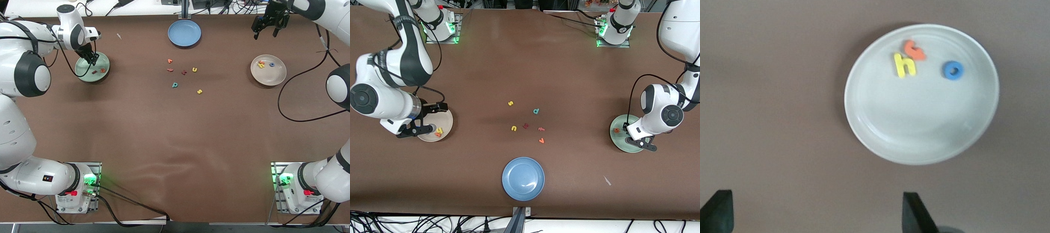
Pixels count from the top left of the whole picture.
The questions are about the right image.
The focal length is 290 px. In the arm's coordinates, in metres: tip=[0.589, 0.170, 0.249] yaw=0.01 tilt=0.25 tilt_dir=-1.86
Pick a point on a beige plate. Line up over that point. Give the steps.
Beige plate: pixel (922, 129)
Spot straight below the gripper: (842, 73)
Error right in the picture ≈ 0.114 m
Error up in the picture ≈ -0.083 m
Picture right, in the arm's axes = (cos(yaw), sin(yaw)) = (cos(0.01), sin(0.01)) = (1.000, 0.010)
Picture up, in the arm's axes = (-sin(yaw), cos(yaw)) = (-0.010, 1.000)
Move = error right × picture right + error up × picture up = 0.114 × (1.000, 0.010) + (-0.083) × (-0.010, 1.000) = (0.115, -0.082) m
New position = tip + move = (0.589, 0.170) + (0.115, -0.082) = (0.704, 0.088) m
Distance to move = √(0.115² + (-0.082)²) = 0.141 m
Lined up before moving (within 0.02 m)? 0.141 ≥ 0.02, so no
